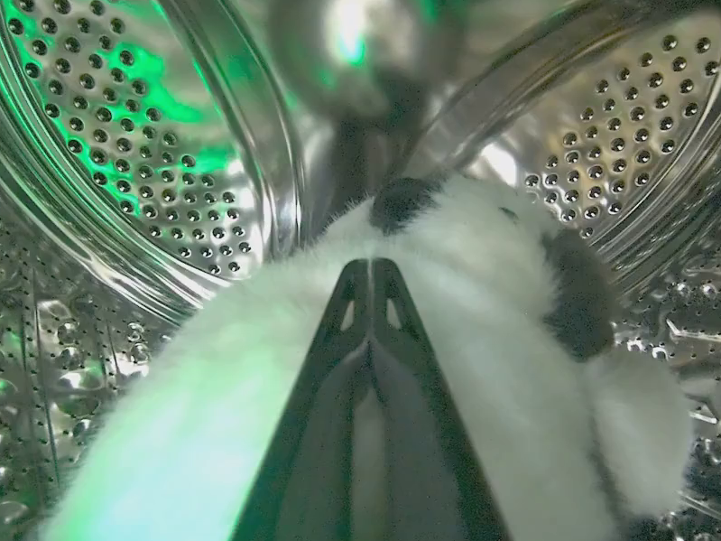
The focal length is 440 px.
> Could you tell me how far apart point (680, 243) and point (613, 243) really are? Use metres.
It comes to 0.04m.
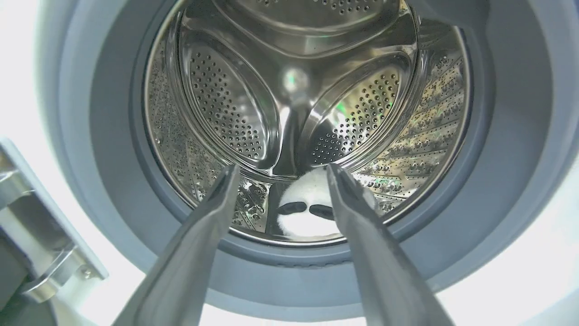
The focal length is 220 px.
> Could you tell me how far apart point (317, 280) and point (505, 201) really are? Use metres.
It comes to 0.19m.
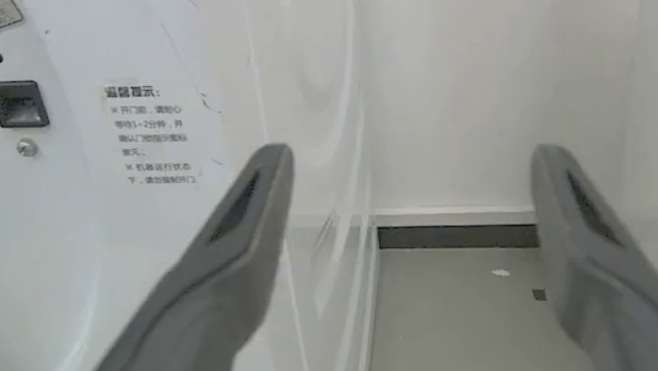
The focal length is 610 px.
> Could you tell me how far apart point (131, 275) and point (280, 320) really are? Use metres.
It comes to 0.08m.
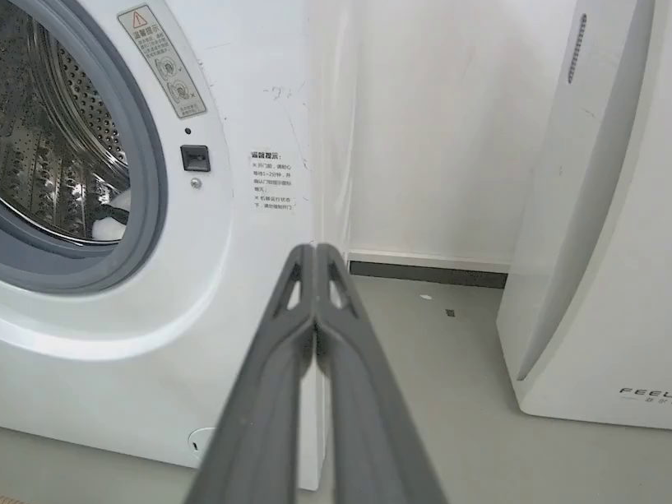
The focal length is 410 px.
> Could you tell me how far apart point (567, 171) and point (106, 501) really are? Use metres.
It comes to 0.76m.
